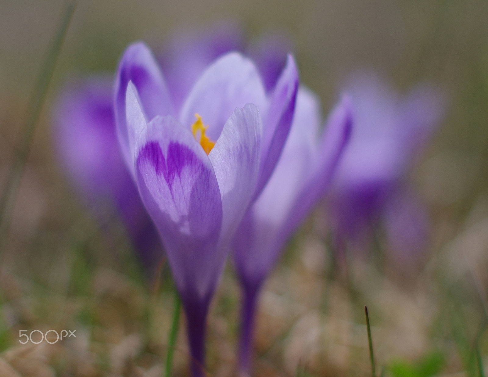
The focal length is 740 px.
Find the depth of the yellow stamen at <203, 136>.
15 cm
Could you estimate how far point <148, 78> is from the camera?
15 cm
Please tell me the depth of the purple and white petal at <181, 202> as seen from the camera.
14 cm
